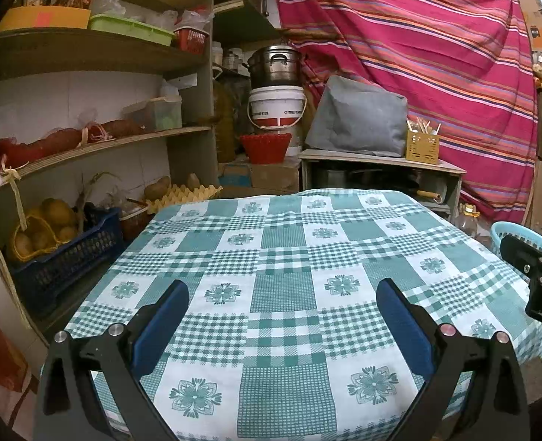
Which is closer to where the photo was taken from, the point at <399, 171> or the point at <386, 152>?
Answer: the point at <386, 152>
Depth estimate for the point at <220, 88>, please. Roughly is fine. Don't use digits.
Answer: nine hundred fifty-nine millimetres
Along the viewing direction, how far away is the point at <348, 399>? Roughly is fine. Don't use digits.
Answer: one hundred forty millimetres
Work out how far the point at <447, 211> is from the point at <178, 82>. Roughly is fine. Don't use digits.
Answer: one thousand three hundred thirty-five millimetres
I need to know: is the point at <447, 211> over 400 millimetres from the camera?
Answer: yes
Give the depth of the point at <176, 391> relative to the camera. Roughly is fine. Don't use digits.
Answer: one hundred fifty-two millimetres
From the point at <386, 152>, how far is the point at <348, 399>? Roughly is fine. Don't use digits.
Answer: nine hundred ninety-two millimetres
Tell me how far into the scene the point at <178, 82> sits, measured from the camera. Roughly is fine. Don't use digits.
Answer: eight hundred one millimetres
